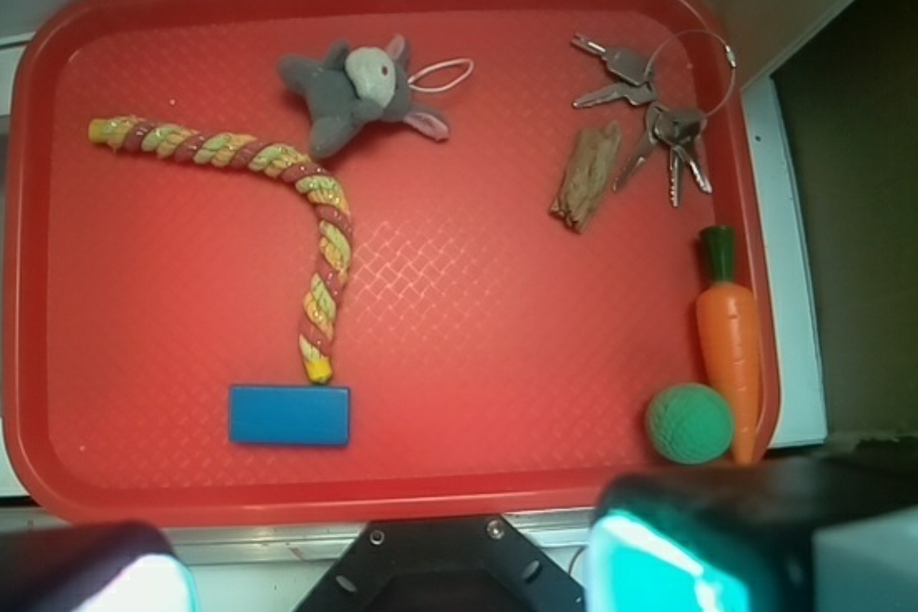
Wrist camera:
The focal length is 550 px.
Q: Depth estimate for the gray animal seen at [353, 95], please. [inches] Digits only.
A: 11.3
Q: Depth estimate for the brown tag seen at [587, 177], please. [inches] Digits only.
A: 11.4
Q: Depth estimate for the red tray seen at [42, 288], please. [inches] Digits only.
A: 11.7
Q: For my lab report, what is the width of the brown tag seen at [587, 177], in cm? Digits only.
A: 2.3
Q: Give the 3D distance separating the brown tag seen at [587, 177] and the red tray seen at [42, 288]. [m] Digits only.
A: 0.305
